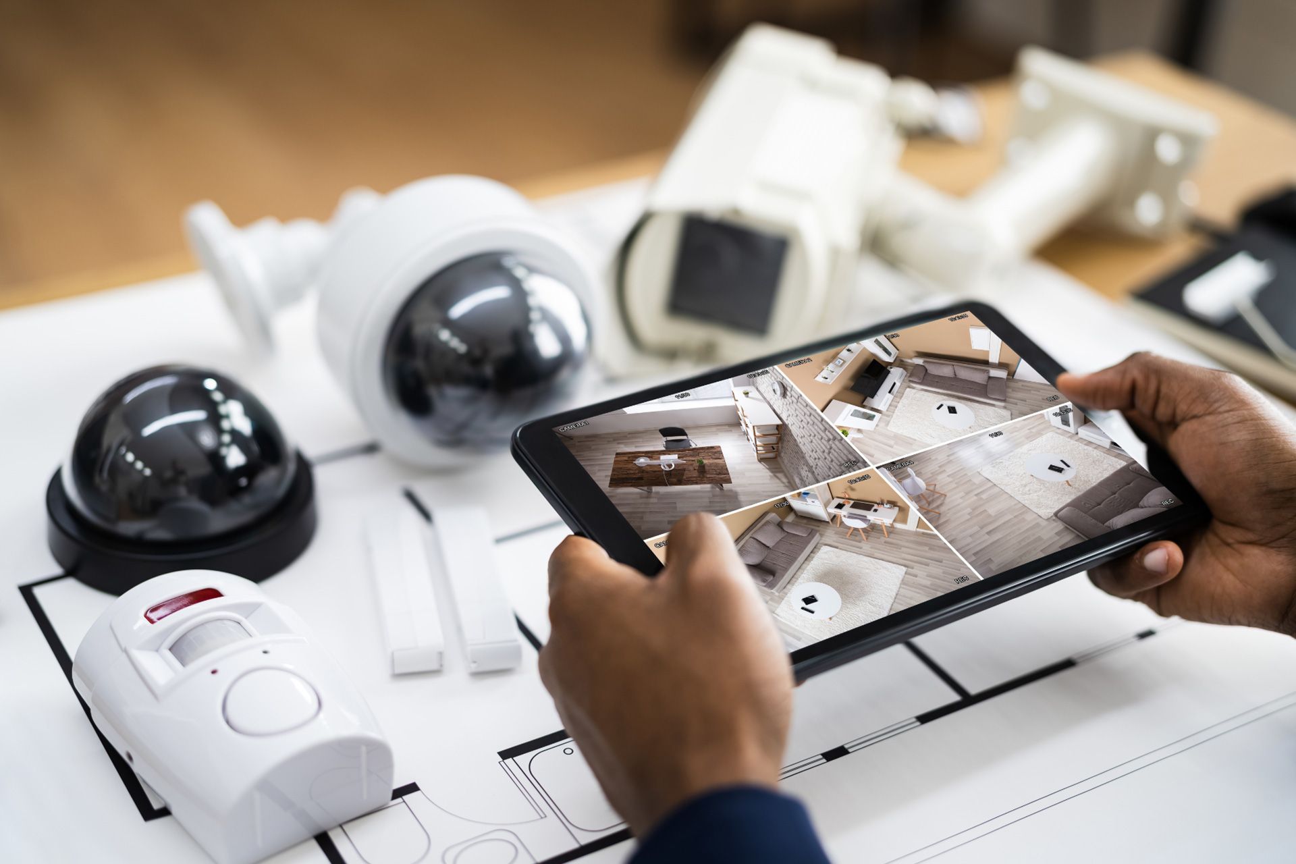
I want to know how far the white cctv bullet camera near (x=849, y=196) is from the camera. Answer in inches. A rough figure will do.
33 in
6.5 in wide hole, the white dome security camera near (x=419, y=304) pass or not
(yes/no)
yes
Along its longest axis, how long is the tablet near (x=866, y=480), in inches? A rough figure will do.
10 in
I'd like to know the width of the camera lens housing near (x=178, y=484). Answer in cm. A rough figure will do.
10 cm
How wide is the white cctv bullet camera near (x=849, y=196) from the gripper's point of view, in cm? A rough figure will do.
12 cm
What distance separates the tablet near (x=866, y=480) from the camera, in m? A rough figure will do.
0.63 m
